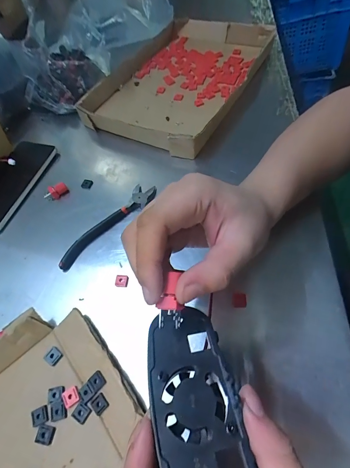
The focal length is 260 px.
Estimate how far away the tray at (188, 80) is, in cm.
46.5
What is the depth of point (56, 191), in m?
0.368
